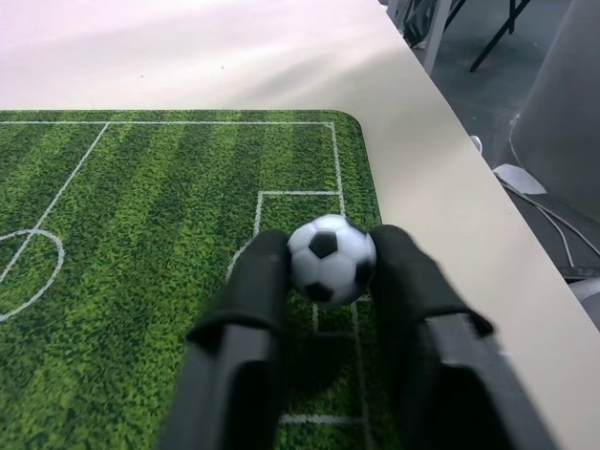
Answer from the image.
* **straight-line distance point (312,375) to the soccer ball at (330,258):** 3.2 centimetres
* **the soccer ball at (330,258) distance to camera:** 8.6 centimetres
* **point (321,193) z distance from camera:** 15.0 centimetres
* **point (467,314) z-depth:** 6.6 centimetres
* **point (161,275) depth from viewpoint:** 11.8 centimetres
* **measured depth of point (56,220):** 13.8 centimetres
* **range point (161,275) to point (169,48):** 21.6 centimetres
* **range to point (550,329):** 11.1 centimetres
